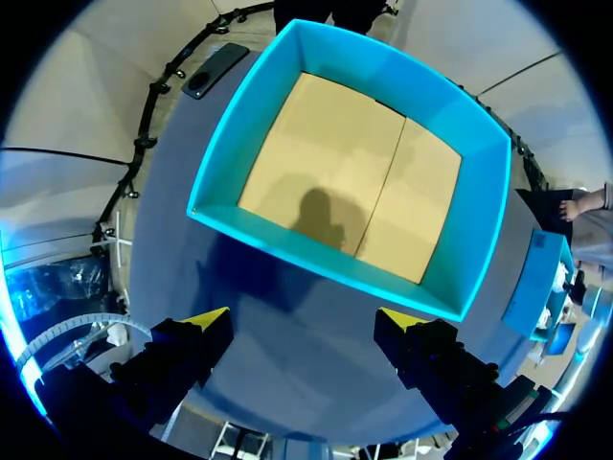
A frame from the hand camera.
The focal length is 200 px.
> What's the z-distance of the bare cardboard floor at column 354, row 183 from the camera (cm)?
31.6 centimeters
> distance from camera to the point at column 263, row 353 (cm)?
36.3 centimeters
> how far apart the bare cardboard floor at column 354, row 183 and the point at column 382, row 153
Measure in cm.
7.5 centimeters
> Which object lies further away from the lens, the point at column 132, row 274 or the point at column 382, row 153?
the point at column 132, row 274
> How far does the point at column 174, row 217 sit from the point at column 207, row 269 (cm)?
12.2 centimeters
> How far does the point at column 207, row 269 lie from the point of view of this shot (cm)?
34.4 centimeters
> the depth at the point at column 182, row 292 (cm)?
35.3 centimeters
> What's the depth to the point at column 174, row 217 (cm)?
33.4 centimeters
